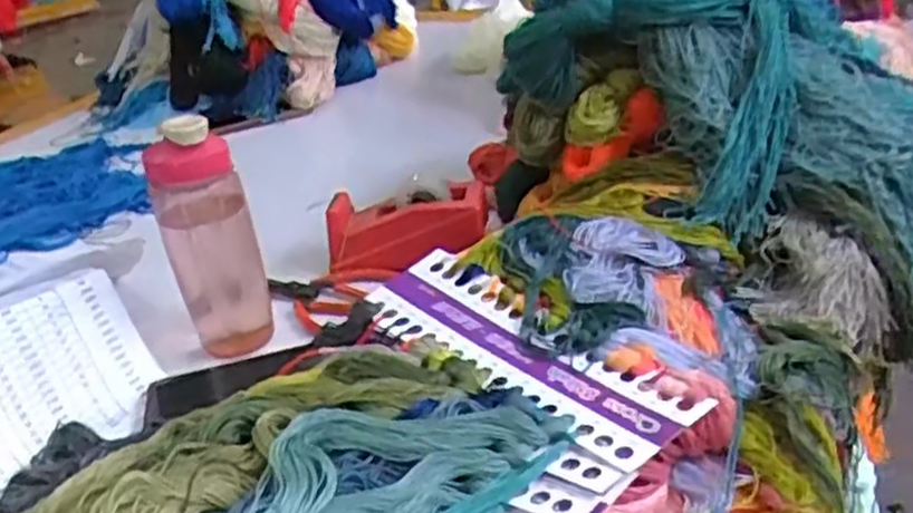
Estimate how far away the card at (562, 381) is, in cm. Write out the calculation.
Endpoints: (388, 280), (672, 438)
Real size ≈ 20.8 cm
Size in pixels = √((672 - 388)² + (438 - 280)²) = 325 px
Focal length ≈ 840 px
Distance = focal length × real size / size in pixels = 840 × 20.8 / 325 = 53.8 cm
